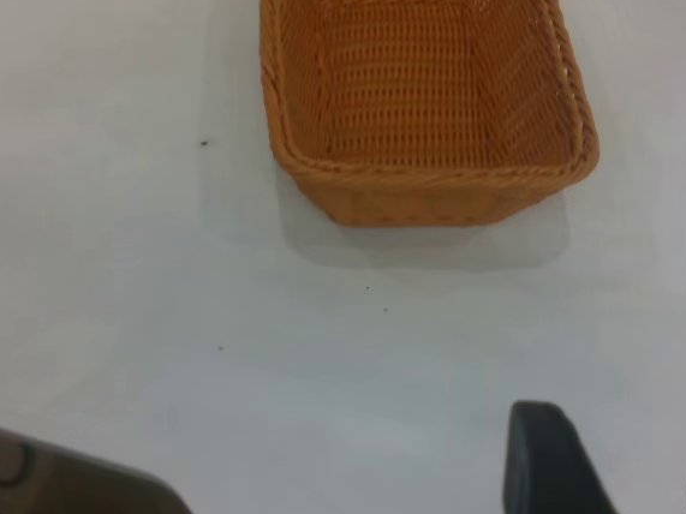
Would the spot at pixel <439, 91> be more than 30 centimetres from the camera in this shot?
yep

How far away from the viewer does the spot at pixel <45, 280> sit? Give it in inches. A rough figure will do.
19 inches.

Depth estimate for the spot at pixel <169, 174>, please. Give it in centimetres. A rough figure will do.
Roughly 53 centimetres from the viewpoint.

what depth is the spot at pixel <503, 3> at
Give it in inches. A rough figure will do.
I'd say 22 inches.

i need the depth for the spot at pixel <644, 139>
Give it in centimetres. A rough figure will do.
56 centimetres.

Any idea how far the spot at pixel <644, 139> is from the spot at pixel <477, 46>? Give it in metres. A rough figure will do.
Just about 0.15 metres.

